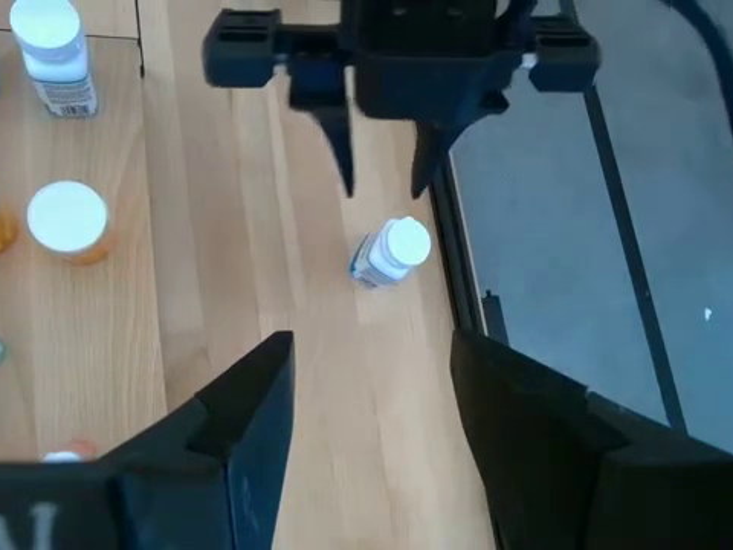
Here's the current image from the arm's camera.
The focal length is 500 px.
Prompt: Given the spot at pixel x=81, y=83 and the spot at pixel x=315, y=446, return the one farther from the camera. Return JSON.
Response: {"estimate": "spot at pixel x=315, y=446"}

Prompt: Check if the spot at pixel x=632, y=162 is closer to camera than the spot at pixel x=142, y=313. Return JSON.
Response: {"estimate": false}

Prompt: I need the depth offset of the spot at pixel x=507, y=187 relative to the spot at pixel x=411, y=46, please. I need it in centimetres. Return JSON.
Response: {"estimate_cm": 141.5}

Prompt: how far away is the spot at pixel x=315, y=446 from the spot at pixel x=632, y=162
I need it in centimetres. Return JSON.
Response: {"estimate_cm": 178.4}

